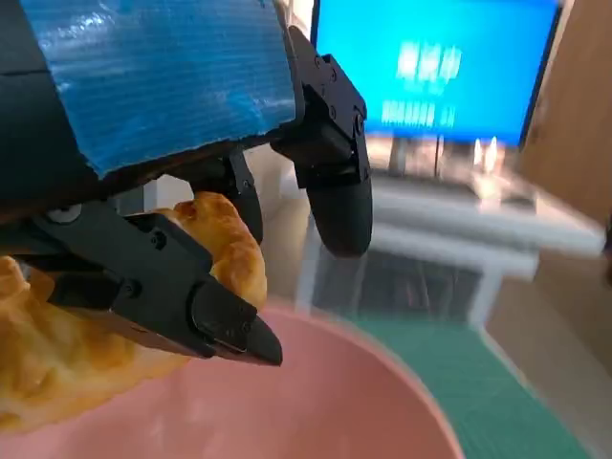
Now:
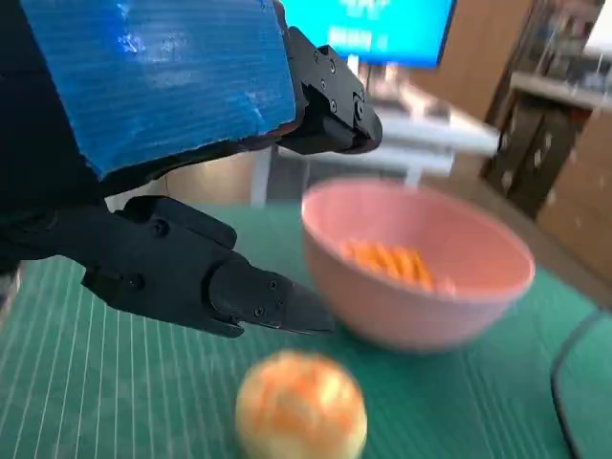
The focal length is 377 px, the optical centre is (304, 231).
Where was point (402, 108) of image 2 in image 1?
[472, 192]
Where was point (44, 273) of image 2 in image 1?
out of view
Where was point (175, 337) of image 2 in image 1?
out of view
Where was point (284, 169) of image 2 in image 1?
[336, 253]
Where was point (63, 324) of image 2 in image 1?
out of view
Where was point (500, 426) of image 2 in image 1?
out of view
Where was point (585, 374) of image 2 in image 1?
out of view
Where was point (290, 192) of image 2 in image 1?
[341, 279]
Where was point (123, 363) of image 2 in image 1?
out of view
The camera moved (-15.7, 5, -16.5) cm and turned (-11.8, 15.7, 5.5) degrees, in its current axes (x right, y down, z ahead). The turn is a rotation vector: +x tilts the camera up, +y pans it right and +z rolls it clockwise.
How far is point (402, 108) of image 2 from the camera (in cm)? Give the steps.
Same point in image 1: (472, 192)
Lens distortion: small
With the camera's turn undone = (472, 192) rotated by (11.8, -15.7, -5.5) degrees = (356, 106)
Shift in x = 356 - 402 = -46 px
Pixels from centre = 356 - 304 = 52 px
Depth = (focal length * move right - pixels from centre * move ahead) / shift = (377 * (-15.7) - 52 * (-16.5)) / (-46) = (-5918.9 - (-858)) / (-46) = -5060.9 / (-46) = 110.0 cm
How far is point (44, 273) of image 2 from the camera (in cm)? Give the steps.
Same point in image 1: out of view, so can't triangulate
Estimated depth: about 31.9 cm
